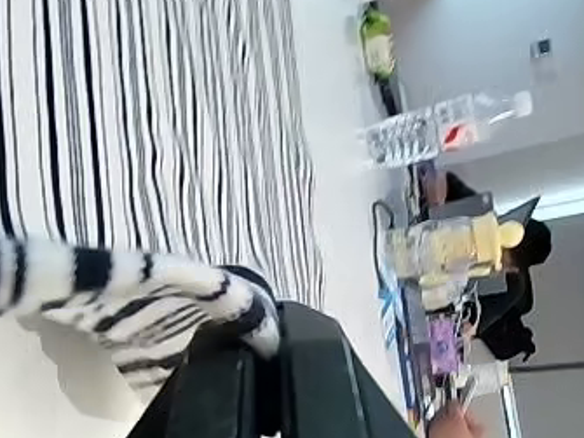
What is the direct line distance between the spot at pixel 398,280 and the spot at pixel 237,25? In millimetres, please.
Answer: 594 mm
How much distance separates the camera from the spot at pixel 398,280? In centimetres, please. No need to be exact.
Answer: 86 cm
